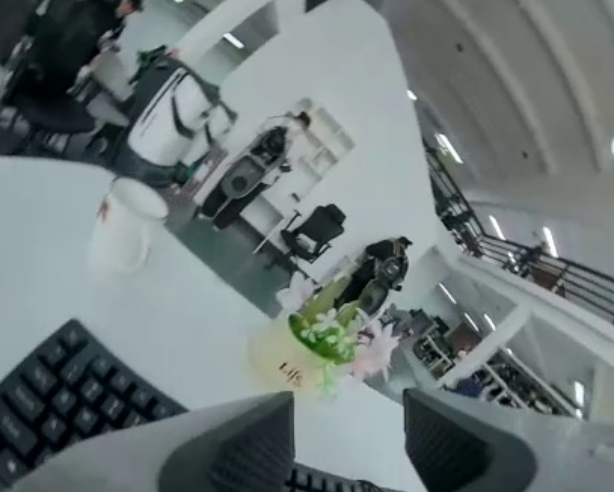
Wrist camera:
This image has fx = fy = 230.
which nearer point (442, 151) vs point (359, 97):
Point (359, 97).
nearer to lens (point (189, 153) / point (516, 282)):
Point (189, 153).
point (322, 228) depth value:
281cm.
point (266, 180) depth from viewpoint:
224cm.
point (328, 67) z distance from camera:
249cm.
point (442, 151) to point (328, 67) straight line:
485cm.
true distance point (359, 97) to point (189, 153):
208cm.
